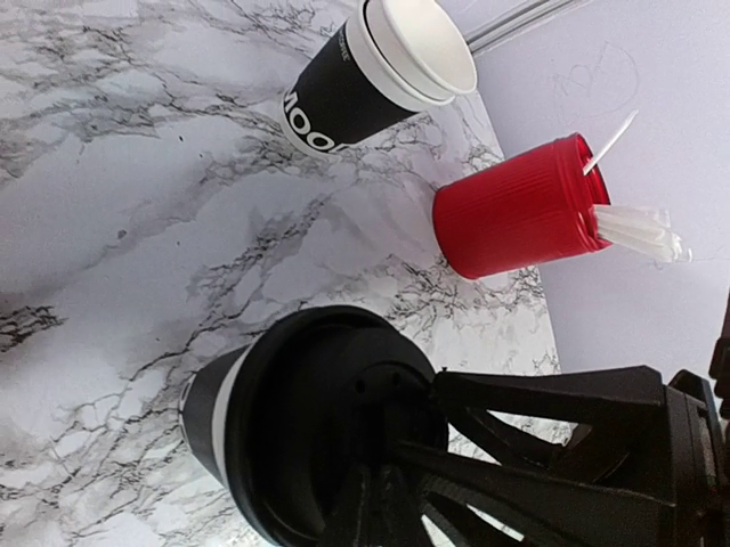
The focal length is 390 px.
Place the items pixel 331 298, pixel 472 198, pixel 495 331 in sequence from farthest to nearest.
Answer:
pixel 495 331
pixel 472 198
pixel 331 298

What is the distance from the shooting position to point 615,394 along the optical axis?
98 mm

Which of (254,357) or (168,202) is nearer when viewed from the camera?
(254,357)

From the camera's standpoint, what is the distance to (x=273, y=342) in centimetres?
10.3

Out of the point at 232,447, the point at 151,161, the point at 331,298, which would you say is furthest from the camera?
the point at 331,298

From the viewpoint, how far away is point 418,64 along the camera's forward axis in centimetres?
17.7

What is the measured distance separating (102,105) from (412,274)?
0.270 meters

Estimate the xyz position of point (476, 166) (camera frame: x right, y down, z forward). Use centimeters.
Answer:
(13.3, -14.6, 46.6)

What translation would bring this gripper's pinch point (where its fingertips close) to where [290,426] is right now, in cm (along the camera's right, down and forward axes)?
(-2.3, -1.5, 0.2)

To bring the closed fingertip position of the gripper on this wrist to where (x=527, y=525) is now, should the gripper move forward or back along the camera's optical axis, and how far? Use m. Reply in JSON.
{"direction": "back", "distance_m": 0.019}

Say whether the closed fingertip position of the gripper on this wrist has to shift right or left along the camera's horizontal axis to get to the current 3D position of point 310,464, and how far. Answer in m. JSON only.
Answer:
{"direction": "left", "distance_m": 0.017}

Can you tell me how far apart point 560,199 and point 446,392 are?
0.221 meters

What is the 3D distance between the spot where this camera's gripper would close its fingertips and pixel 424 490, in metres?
0.016

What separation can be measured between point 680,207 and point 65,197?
66.5 cm

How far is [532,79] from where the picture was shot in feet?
1.788

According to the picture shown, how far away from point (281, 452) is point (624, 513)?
0.289ft

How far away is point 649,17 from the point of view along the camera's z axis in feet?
1.254

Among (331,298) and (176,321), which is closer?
(176,321)

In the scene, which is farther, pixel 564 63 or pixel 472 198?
pixel 564 63

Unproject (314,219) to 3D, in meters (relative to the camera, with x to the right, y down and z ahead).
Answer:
(-0.041, -0.044, 0.271)

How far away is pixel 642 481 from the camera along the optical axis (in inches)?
3.31

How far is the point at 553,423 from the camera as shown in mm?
491

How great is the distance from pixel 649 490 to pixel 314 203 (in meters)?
0.257

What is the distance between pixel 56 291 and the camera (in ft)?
0.484

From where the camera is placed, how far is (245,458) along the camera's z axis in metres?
0.089

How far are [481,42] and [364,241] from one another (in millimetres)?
511

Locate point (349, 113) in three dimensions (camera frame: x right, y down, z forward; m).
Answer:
(-0.014, -0.104, 0.224)
